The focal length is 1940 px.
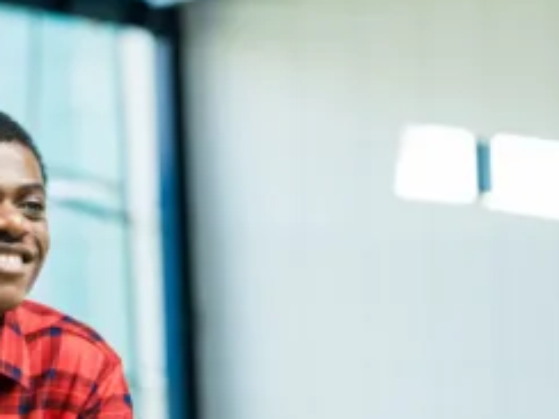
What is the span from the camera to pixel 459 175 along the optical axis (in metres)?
14.4

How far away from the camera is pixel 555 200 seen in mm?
14090

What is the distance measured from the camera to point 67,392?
2898 mm

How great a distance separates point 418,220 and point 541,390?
1.55 meters

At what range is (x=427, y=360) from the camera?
14.0 metres

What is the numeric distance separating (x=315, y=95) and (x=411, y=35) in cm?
84

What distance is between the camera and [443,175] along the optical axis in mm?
14372

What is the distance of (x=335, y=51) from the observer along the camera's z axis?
14.7 meters

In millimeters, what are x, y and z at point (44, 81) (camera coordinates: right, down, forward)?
(-1668, -911, 13739)

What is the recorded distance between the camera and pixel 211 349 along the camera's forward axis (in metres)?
14.9

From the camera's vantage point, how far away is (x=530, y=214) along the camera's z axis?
46.3 ft

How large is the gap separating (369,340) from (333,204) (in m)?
1.06

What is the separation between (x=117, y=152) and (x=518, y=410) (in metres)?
3.60

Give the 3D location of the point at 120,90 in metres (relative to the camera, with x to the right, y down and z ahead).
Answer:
(-1.23, -0.92, 14.91)

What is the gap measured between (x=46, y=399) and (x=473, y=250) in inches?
446

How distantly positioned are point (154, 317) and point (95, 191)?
1.25 meters

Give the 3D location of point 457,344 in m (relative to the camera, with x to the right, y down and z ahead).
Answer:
(1.28, 0.98, 14.02)

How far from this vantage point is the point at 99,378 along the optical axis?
2.95 meters
